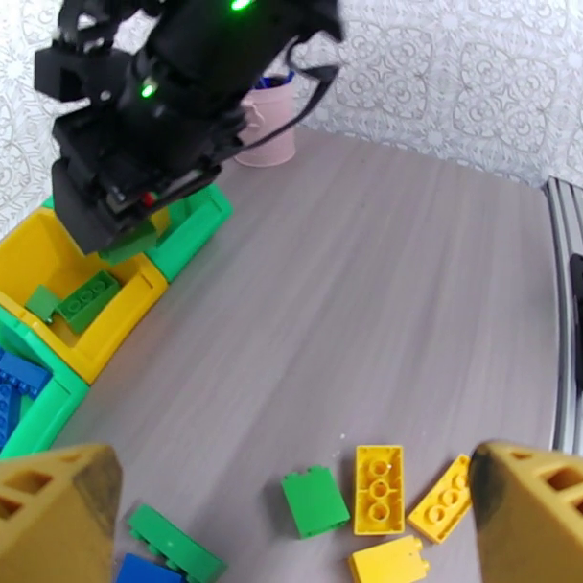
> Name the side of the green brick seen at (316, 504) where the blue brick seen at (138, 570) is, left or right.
left
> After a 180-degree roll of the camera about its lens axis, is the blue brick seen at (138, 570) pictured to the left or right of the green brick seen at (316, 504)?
right
